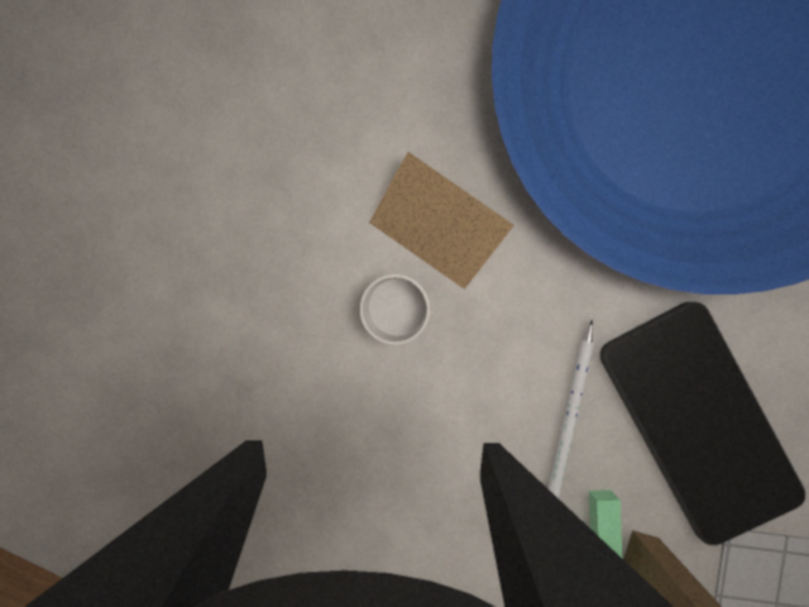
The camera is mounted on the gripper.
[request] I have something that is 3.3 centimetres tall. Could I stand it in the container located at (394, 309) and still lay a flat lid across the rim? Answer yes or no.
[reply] No
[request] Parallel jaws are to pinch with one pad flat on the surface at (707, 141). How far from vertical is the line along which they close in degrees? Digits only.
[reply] 0
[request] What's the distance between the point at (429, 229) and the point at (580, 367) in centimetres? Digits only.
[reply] 13.8
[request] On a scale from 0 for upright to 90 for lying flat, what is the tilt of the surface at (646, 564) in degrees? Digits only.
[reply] 0
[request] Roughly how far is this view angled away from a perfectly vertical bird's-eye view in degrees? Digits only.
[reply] 4
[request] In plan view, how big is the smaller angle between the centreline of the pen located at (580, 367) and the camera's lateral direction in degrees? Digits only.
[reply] 79
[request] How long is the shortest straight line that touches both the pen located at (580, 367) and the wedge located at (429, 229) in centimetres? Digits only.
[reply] 8.1
